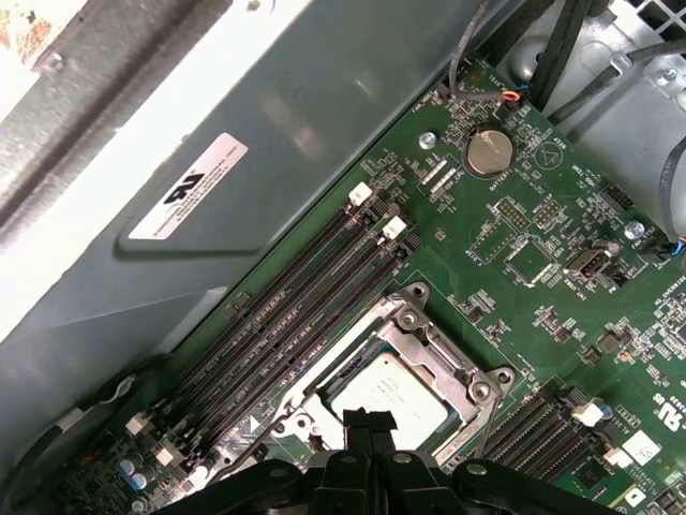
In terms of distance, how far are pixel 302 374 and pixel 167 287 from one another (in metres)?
0.090

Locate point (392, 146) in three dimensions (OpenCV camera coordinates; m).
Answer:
(0.023, -0.054, 0.196)

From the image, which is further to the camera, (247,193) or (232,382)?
(232,382)

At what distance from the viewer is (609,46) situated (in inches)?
7.98

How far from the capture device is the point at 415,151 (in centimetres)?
19.6

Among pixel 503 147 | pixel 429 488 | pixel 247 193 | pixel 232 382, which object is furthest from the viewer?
pixel 232 382

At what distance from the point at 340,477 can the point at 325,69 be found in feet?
0.320

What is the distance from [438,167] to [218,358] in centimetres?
13.9

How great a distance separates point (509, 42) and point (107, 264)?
20.6 cm

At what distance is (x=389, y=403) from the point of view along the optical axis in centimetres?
19.3

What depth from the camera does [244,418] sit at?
0.680ft

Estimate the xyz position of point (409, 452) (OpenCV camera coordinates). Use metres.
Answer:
(0.019, 0.053, 0.119)

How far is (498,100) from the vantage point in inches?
7.54

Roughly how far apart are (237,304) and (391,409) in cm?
8.8

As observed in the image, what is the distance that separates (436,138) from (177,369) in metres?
0.167

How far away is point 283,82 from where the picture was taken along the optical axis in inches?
3.49

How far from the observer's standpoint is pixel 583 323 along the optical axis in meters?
0.192

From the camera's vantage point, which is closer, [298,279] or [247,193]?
[247,193]

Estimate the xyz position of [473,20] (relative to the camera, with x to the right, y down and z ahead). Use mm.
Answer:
(48, -88, 153)

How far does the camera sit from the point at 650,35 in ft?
0.632

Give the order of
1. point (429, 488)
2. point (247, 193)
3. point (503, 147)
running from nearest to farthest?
point (429, 488), point (247, 193), point (503, 147)

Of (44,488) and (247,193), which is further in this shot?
(44,488)

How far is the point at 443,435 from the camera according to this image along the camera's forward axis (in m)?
0.197
